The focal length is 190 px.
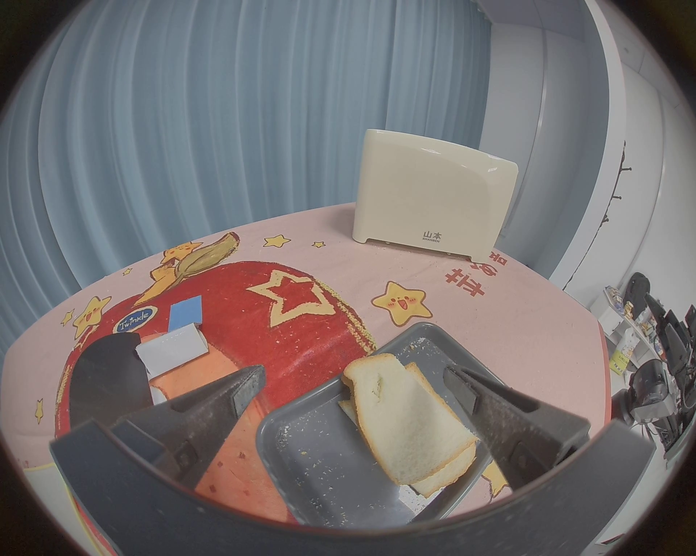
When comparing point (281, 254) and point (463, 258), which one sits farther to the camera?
point (463, 258)

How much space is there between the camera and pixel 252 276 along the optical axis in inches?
8.17

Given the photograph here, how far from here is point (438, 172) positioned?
7.92 inches

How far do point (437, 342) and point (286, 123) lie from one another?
884 mm

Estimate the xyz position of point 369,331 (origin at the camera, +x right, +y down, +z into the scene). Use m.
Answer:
(0.019, 0.047, 0.160)

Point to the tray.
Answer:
[311,464]

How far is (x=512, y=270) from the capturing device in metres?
0.263

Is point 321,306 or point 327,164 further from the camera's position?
point 327,164

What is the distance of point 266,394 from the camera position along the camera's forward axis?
0.362ft

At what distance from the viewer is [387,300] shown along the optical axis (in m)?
0.191

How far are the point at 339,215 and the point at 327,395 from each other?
334mm

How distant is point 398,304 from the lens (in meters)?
0.188

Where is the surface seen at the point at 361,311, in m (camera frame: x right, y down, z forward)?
(0.012, 0.032, 0.178)

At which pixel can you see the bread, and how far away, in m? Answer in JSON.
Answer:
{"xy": [406, 422], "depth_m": 0.090}

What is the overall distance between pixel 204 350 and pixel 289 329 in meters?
0.073

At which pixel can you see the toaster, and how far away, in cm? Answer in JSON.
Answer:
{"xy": [428, 192], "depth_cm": 21.8}

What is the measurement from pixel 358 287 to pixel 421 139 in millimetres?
194

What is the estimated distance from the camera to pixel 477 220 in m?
0.226

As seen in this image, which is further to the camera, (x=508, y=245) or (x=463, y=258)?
(x=508, y=245)

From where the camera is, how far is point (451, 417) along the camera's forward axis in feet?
0.295
